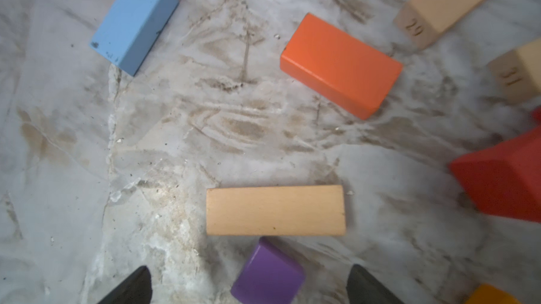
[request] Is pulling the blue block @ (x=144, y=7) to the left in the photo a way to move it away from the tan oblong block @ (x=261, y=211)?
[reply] yes
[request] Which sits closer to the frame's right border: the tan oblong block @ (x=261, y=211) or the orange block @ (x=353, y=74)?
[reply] the orange block
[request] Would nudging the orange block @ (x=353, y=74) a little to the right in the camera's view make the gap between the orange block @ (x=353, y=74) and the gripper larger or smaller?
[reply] larger
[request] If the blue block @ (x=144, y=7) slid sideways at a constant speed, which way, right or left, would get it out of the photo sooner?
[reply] left
